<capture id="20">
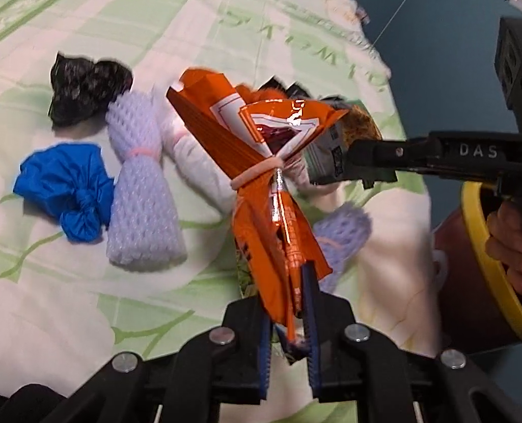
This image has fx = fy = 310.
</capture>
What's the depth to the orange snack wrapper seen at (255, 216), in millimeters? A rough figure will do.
129 millimeters

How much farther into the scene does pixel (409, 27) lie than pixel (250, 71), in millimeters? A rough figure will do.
823 millimeters

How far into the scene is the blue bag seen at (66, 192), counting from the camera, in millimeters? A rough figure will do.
178 millimeters

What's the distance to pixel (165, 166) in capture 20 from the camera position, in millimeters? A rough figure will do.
253 millimeters

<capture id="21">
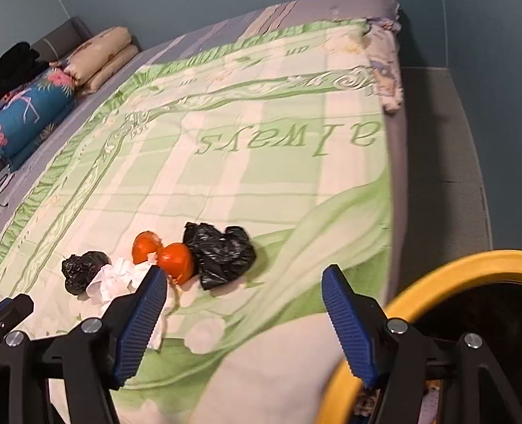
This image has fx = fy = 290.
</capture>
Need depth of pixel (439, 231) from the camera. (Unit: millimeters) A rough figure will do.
745 millimeters

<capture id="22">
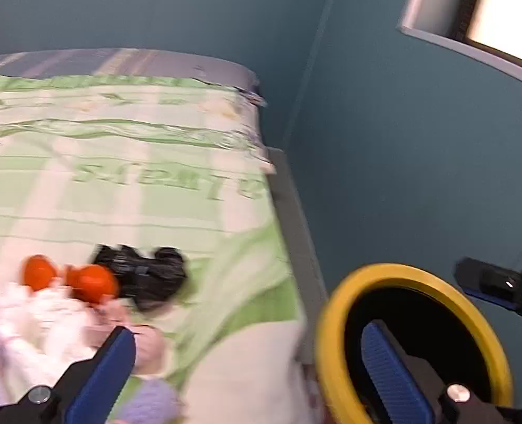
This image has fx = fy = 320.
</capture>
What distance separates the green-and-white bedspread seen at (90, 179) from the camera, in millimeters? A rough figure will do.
492 millimeters

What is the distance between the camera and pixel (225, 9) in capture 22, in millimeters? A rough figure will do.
1406 millimeters

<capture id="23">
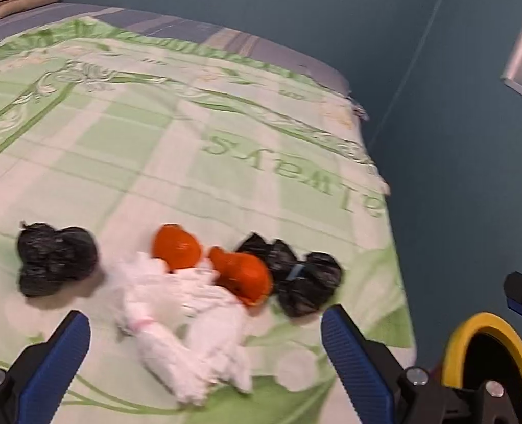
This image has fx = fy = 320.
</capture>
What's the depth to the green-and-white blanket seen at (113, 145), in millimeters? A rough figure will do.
431 millimeters

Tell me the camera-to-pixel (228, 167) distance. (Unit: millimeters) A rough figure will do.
478 millimeters

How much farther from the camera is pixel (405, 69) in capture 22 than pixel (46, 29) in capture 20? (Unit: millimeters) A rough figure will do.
471 millimeters

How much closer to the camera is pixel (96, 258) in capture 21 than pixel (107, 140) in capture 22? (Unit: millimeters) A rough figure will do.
198 millimeters

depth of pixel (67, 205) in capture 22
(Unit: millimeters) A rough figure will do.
431 millimeters

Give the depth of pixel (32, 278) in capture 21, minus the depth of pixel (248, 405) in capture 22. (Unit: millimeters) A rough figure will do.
210 millimeters

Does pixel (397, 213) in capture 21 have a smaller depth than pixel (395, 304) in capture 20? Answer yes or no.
No

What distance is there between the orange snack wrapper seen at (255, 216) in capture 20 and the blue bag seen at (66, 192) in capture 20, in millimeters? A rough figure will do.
137 millimeters

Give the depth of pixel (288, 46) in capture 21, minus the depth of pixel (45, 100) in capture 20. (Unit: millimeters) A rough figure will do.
444 millimeters

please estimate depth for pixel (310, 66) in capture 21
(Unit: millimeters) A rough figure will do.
594 millimeters

